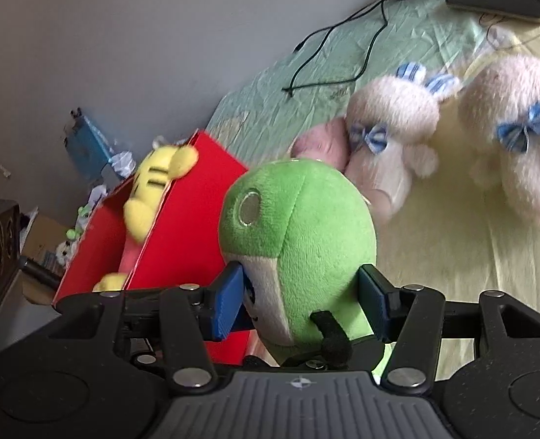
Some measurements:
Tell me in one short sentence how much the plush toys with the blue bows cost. The photo doesn't show what they cost, so I can't tell.
Give me the depth of point [536, 81]. I need it in millimetres. Return JSON. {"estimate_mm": 171}
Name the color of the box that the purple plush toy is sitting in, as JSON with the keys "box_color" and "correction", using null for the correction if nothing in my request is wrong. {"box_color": "red", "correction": "The plush toy in the box is yellow, not purple."}
How far is the box seen at [184, 227] away from point [77, 125], in millimetres? Return JSON. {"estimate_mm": 953}
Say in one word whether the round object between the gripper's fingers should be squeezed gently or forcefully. Gently
